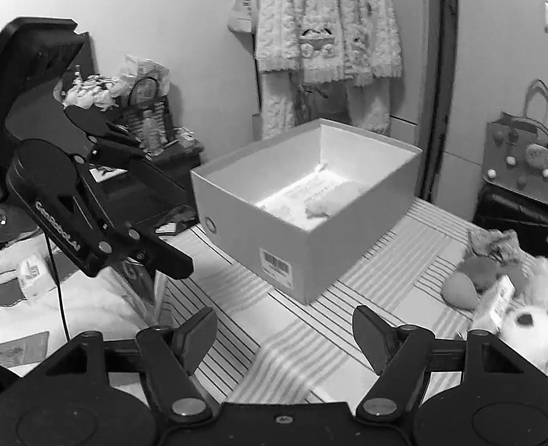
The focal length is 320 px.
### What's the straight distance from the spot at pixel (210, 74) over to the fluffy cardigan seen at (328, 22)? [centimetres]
73.9

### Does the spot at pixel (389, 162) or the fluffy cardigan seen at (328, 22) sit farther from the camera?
fluffy cardigan seen at (328, 22)

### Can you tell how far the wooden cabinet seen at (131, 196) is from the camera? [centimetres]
113.6

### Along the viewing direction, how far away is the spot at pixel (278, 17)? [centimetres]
86.1

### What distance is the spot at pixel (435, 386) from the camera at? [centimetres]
26.6

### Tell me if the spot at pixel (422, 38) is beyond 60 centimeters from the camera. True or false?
true

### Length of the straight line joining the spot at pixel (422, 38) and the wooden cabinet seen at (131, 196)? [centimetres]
128.4

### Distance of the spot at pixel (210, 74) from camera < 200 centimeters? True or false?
true

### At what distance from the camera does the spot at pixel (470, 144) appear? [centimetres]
98.8

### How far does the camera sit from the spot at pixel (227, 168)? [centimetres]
46.6

